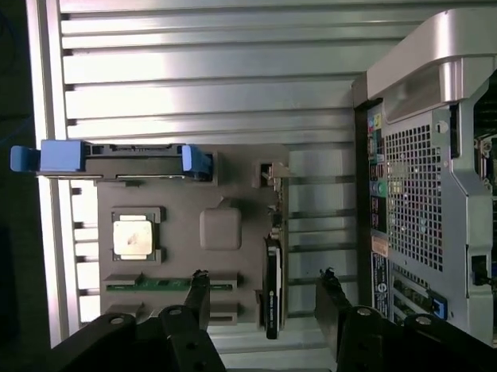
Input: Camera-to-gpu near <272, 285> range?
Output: 11.3 inches.
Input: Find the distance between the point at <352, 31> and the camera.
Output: 14.1 inches.
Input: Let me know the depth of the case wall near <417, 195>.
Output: 10.1 inches.
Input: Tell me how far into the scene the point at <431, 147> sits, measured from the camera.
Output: 9.2 inches.
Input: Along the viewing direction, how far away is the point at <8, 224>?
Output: 48.1 inches.
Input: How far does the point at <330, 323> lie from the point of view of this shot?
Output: 4.6 inches.
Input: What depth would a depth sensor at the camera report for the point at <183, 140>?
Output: 14.3 inches.
